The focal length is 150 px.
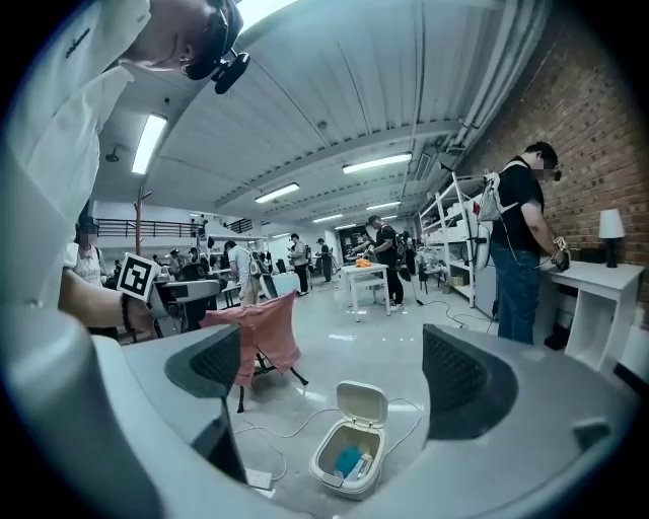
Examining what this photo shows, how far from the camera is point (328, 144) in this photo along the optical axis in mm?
2311

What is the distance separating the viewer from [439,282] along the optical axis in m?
3.253

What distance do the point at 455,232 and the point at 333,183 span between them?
3.129 metres

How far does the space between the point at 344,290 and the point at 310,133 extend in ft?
12.319

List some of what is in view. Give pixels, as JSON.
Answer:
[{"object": "bin", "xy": [348, 457]}]

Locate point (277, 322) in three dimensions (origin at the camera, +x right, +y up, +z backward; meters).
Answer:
(-0.328, -0.443, -0.910)

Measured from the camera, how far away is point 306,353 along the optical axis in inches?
61.14

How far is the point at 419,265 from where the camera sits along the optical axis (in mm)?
3029

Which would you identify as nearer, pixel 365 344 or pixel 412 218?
pixel 365 344

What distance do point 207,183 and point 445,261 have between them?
211.74 inches

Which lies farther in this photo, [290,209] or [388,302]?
[290,209]

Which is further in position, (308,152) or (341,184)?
(341,184)

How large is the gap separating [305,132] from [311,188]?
6.843 feet

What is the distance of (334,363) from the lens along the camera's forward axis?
4.374 ft

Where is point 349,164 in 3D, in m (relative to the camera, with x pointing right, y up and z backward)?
(0.375, 1.605, -2.518)

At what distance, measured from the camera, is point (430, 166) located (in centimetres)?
267.2

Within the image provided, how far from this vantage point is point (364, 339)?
5.559 ft

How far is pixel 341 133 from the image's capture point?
2.071m
